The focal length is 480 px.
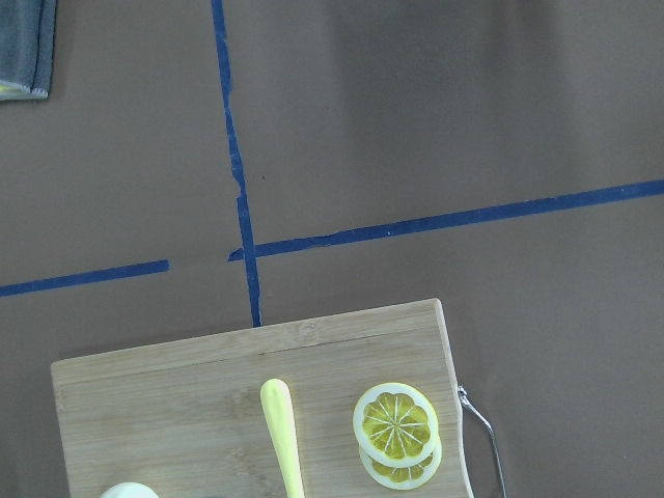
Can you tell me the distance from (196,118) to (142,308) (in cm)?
16.7

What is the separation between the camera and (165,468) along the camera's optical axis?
0.384 m

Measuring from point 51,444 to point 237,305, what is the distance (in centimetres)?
22.0

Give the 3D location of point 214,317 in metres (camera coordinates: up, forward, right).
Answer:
(-0.058, 0.394, -0.098)

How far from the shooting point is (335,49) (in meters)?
0.373

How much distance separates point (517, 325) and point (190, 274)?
25.9 centimetres

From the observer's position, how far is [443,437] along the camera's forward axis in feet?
1.104

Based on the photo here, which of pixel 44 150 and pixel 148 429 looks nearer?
pixel 148 429

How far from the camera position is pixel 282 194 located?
38.2cm

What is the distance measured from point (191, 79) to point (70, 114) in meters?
0.120

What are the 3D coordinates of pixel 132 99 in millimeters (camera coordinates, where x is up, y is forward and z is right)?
(127, 411, -172)

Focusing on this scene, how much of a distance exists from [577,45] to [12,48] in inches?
18.19

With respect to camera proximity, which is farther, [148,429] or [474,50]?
[148,429]

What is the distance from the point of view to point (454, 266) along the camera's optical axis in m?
0.353

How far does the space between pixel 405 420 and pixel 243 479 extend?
137 millimetres

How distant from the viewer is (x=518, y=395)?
0.342 metres

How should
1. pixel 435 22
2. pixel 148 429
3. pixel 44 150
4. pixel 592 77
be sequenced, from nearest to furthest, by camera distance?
pixel 592 77 → pixel 435 22 → pixel 148 429 → pixel 44 150

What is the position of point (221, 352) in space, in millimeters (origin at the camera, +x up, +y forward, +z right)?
(-82, 374, -87)

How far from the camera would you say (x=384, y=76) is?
36.5 centimetres

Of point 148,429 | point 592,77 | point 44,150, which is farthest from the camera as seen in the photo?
point 44,150

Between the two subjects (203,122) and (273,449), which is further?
(203,122)

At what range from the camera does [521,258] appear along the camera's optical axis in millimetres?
343

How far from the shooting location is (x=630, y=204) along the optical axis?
328 mm
